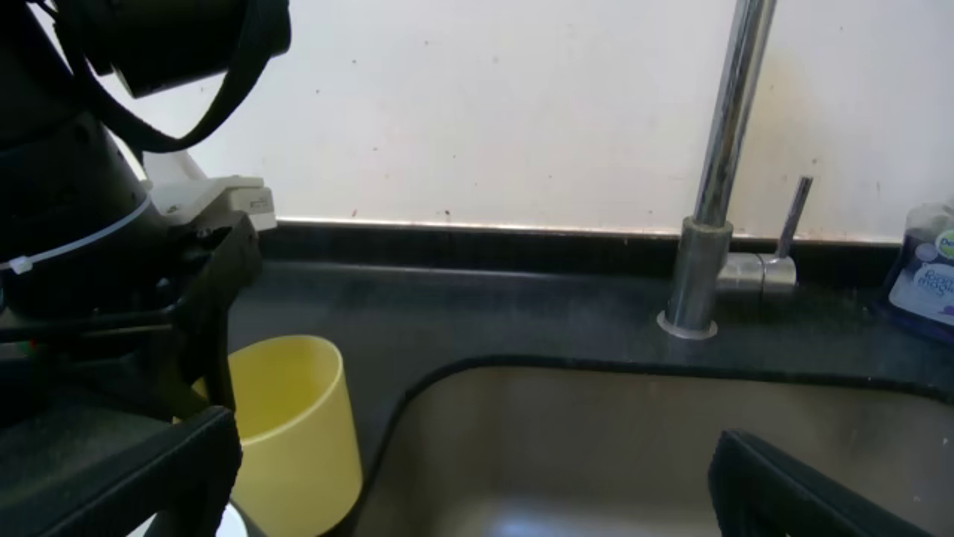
Suppose someone rolled the faucet directly at the yellow cup. Would it head toward the right or left of the photo?
Answer:
left
Viewed in portrait after a clockwise quarter-turn, does the yellow cup lie toward the bottom or top?
Answer:
top
Cutting away the image from the top down, is the faucet gone before the yellow cup?
Answer:
yes
Would the test x > width / 2 evaluate to true for the faucet?
Answer:
yes
